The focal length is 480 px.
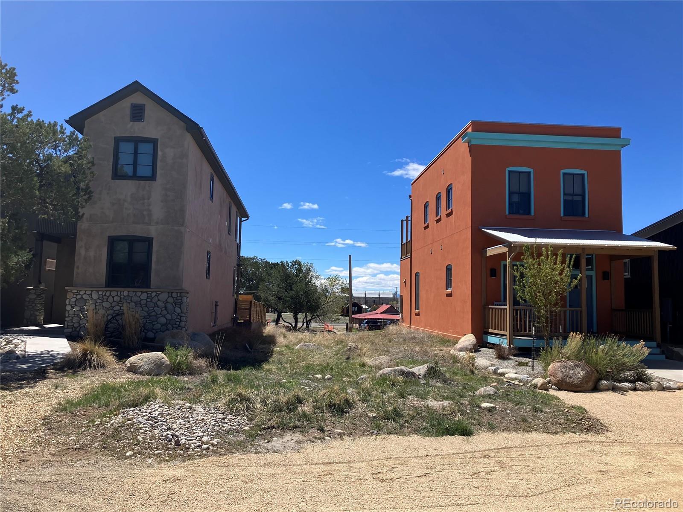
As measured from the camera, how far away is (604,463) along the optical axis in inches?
225

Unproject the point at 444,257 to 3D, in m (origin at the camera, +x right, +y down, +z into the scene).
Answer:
(4.29, 0.06, 20.17)

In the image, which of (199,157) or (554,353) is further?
(199,157)

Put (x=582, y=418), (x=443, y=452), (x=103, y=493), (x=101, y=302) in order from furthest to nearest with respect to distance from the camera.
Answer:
(x=101, y=302)
(x=582, y=418)
(x=443, y=452)
(x=103, y=493)

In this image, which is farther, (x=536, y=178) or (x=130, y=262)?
(x=536, y=178)

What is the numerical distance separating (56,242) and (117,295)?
635 cm

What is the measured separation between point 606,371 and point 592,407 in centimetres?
231

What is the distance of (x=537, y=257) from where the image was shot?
15.1m

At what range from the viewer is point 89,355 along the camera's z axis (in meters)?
11.2

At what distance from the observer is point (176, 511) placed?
4316 millimetres

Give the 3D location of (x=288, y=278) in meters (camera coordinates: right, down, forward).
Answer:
(-3.69, 1.60, 33.84)

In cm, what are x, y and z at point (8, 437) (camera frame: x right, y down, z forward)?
(-421, 229, 610)

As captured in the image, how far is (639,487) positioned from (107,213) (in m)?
14.9

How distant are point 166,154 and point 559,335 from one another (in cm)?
1327

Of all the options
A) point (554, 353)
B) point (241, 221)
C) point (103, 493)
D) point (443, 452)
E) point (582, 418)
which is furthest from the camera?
point (241, 221)

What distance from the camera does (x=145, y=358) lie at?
10.8 m

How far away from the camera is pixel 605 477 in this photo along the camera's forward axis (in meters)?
5.24

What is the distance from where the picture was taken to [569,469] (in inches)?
214

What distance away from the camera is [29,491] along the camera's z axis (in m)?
4.60

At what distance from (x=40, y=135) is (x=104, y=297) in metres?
4.89

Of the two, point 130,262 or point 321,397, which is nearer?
point 321,397

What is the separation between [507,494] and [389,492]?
1162 mm

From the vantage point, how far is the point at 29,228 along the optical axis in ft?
55.3
